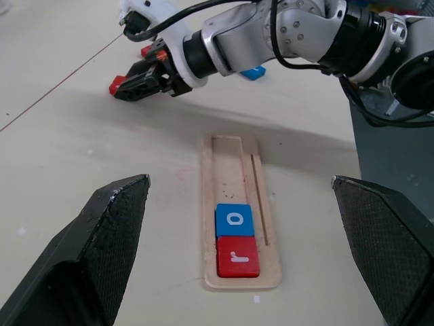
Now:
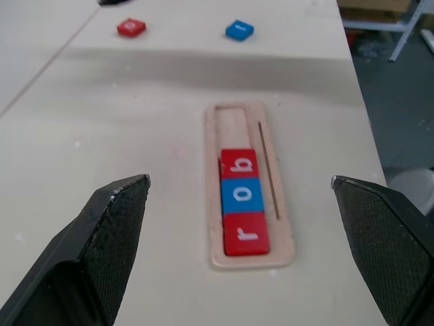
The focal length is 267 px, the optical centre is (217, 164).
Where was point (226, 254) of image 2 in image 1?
[218, 275]
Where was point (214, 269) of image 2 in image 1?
[205, 286]
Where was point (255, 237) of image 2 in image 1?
[247, 260]
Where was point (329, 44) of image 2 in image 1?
[331, 95]
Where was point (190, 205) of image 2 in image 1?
[189, 224]
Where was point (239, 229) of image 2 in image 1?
[231, 251]
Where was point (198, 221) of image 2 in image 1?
[195, 240]
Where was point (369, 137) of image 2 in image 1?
hidden
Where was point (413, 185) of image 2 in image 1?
hidden
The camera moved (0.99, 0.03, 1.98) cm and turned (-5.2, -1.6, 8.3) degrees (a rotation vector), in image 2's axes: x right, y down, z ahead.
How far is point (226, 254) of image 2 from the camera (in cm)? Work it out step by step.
Match in image 1: (218, 275)
Lens distortion: small
With the camera's turn undone = (218, 275) rotated by (5.2, 1.6, -8.3) degrees = (239, 246)
Disparity in x = 239 − 226 = 13 px
Pixels from centre = 239 − 217 = 22 px
Depth = (focal length × move right − pixels from centre × move ahead) ÷ disparity = (267 × 0.99 − 22 × 1.98) ÷ 13 = (264.33 − 43.56) ÷ 13 = 220.77 ÷ 13 = 17.0 cm
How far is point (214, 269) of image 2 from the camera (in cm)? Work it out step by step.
Match in image 1: (205, 286)
Lens distortion: small
With the camera's turn undone = (205, 286) rotated by (5.2, 1.6, -8.3) degrees = (228, 258)
Disparity in x = 228 − 214 = 14 px
Pixels from centre = 228 − 217 = 11 px
Depth = (focal length × move right − pixels from centre × move ahead) ÷ disparity = (267 × 0.99 − 11 × 1.98) ÷ 14 = (264.33 − 21.78) ÷ 14 = 242.55 ÷ 14 = 17.3 cm
